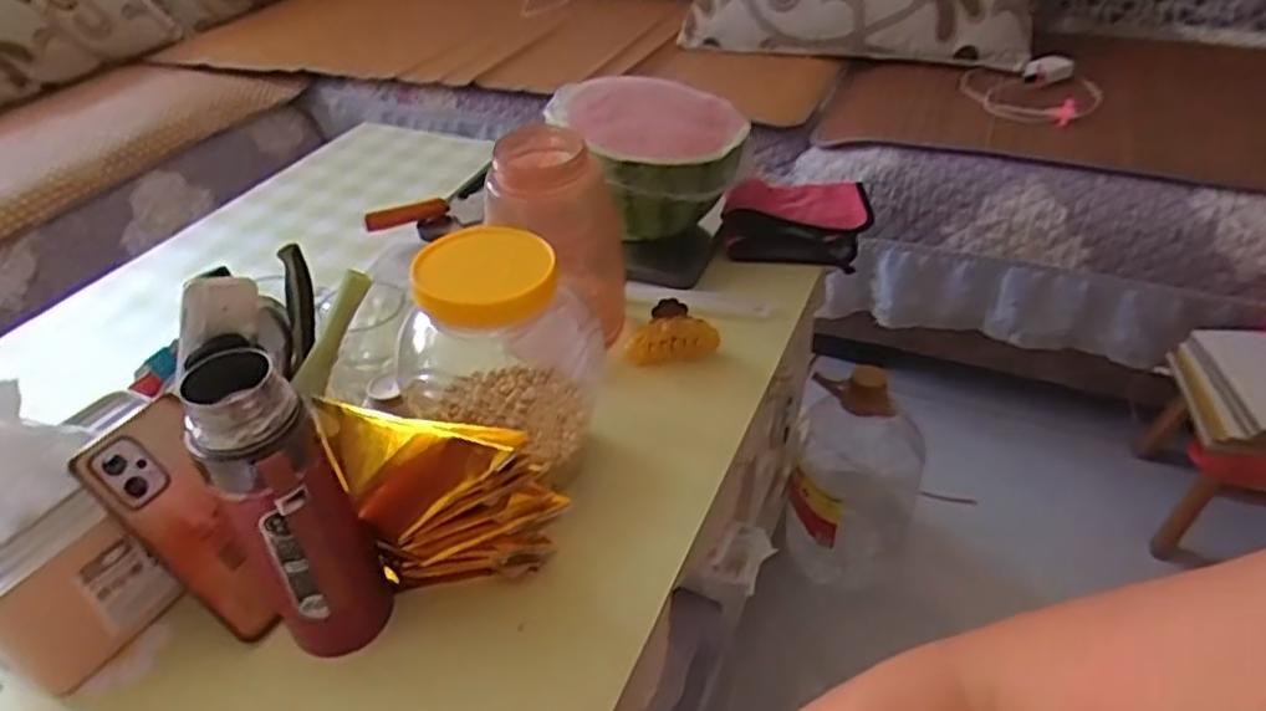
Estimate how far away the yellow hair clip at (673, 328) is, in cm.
72.8
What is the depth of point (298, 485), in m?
0.432
